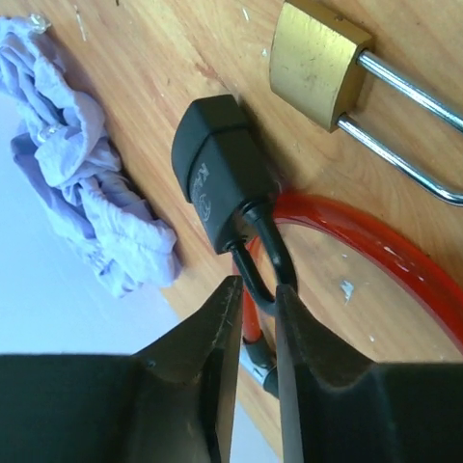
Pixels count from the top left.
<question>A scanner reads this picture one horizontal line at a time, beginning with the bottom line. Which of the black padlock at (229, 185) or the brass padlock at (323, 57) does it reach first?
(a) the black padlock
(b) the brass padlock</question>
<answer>(a)</answer>
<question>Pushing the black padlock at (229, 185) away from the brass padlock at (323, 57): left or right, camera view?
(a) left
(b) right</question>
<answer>(a)</answer>
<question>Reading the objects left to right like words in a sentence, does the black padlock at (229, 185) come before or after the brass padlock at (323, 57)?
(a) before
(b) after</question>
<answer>(a)</answer>
